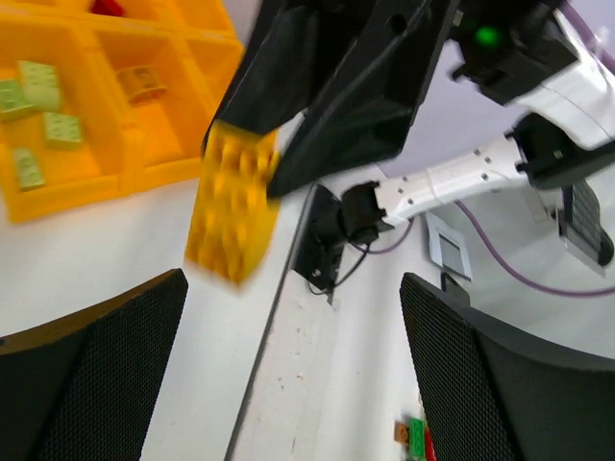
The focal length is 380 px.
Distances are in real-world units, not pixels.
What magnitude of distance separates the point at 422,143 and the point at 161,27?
0.568 meters

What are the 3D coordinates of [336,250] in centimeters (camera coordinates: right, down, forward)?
(5.6, 3.1, 68.4)

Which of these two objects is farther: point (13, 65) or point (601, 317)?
point (601, 317)

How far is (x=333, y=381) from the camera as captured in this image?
59.3cm

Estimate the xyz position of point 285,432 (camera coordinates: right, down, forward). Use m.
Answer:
(-0.027, 0.265, 0.495)

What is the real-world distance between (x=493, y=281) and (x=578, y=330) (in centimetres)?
40.8

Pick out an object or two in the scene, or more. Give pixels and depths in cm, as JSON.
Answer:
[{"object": "lego", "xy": [233, 206], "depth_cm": 15.4}, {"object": "tray", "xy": [164, 173], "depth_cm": 44.9}]

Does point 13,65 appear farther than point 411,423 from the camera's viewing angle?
No

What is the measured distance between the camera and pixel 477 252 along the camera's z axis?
1.206 m

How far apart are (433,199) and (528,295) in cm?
103.1

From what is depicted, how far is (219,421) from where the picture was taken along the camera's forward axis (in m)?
0.439

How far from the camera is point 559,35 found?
0.823 feet

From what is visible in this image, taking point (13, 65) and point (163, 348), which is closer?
point (163, 348)

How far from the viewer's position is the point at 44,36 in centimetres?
37.3

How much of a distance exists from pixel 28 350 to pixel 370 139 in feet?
0.498

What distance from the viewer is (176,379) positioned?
41.9 centimetres

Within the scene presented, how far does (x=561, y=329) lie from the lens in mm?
1398

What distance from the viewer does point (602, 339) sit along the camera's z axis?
135.7 cm
